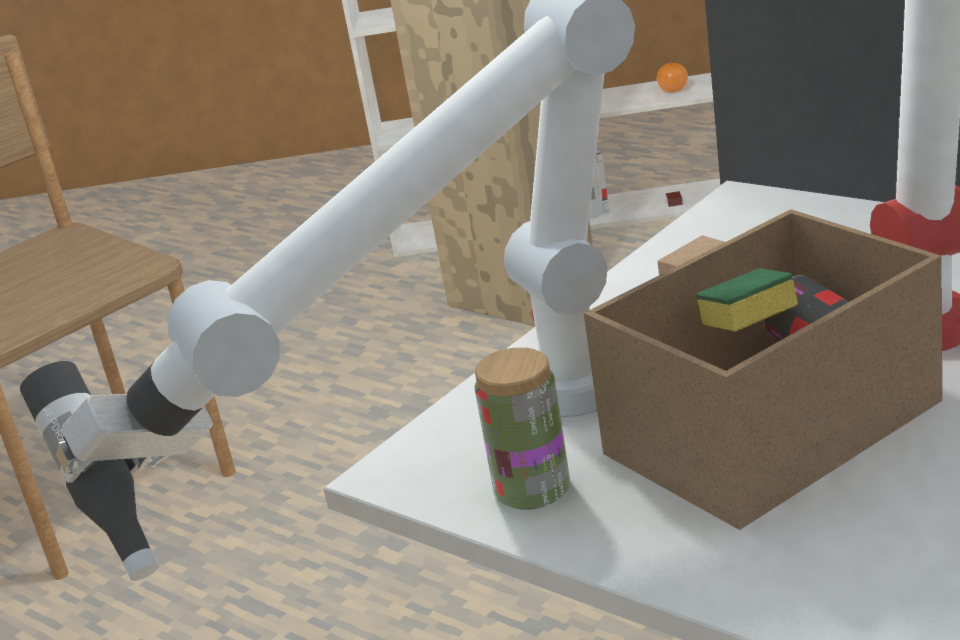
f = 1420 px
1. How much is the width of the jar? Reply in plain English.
Somewhere near 8 cm.
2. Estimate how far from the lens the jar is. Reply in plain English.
Roughly 138 cm from the viewpoint.
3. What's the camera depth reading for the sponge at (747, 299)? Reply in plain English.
Approximately 143 cm.
